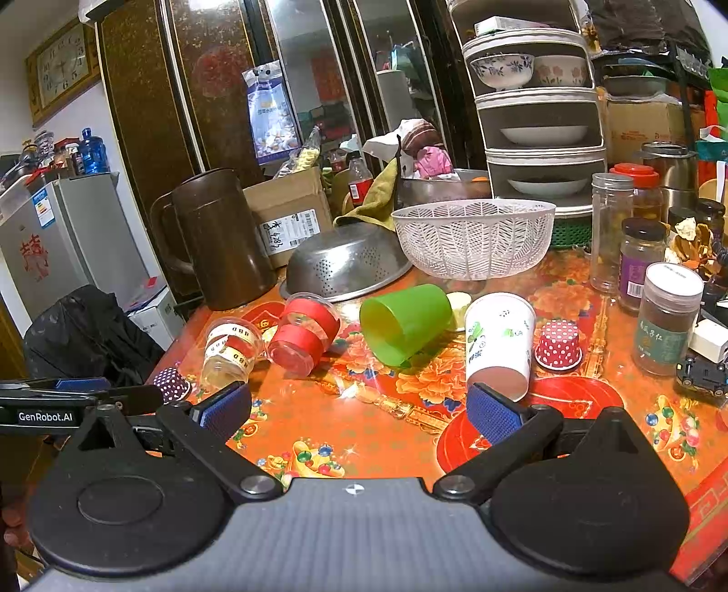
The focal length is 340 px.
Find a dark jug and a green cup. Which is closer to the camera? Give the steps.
Dark jug: pixel (231, 264), depth ~ 57.8 cm
Green cup: pixel (400, 321), depth ~ 30.3 cm
Comparison: 30.3 < 57.8
Closer to the camera: green cup
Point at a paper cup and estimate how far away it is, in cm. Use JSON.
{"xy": [499, 321], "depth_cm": 25.6}
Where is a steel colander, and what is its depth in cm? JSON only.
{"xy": [347, 262], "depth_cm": 51.8}
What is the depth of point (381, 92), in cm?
101.2
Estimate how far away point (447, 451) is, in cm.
23.5
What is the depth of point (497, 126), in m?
0.493
